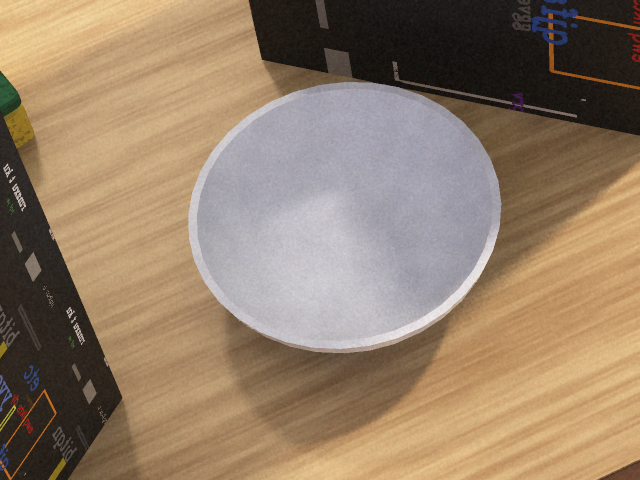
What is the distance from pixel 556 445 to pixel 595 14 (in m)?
0.14

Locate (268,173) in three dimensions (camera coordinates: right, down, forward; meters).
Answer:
(-0.018, -0.024, 0.723)

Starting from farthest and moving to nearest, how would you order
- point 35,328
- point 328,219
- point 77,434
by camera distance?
point 328,219
point 77,434
point 35,328

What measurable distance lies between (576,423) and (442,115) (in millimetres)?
117

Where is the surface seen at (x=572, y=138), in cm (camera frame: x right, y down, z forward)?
(9.1, -3.7, 73.2)

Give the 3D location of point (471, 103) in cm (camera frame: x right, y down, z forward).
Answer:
(5.6, -5.0, 74.5)

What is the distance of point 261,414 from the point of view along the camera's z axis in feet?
2.26

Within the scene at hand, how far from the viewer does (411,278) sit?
2.310 feet

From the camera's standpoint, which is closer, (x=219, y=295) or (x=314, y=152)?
(x=219, y=295)

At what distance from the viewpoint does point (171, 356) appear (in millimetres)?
703

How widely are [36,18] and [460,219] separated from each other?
0.641 feet

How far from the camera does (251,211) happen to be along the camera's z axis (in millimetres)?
718

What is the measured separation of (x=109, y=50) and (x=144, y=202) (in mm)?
72

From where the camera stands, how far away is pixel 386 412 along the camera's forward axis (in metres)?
0.68

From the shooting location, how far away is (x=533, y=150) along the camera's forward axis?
731mm

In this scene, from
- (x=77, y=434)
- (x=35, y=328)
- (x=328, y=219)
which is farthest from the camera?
(x=328, y=219)

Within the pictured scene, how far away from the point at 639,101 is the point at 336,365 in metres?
0.14

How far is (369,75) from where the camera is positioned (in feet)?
2.46

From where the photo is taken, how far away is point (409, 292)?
0.70 meters

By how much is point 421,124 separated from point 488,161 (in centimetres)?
3.3

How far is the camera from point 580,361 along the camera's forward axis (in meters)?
0.69

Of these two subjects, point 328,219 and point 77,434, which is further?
point 328,219
